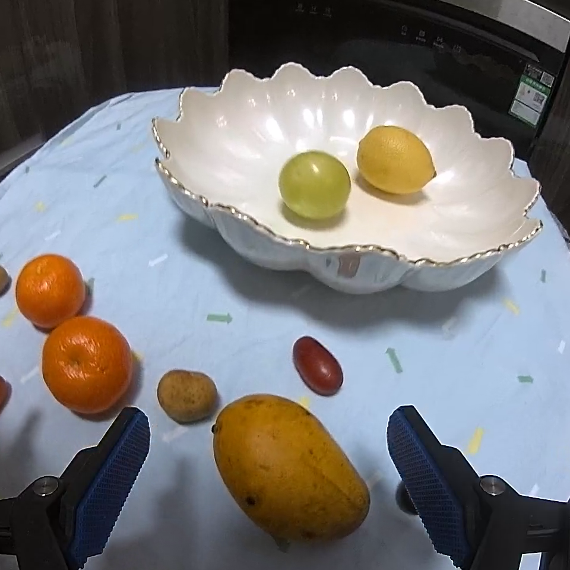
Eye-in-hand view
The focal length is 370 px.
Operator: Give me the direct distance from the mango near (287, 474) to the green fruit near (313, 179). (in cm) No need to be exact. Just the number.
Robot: 18
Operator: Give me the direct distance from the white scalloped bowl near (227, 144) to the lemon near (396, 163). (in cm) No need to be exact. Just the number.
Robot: 14
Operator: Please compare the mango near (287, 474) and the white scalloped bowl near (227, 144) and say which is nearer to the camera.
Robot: mango
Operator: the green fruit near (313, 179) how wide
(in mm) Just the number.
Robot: 48
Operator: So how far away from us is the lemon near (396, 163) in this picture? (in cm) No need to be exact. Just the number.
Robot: 24
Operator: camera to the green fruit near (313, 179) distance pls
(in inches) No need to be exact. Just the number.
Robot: 9
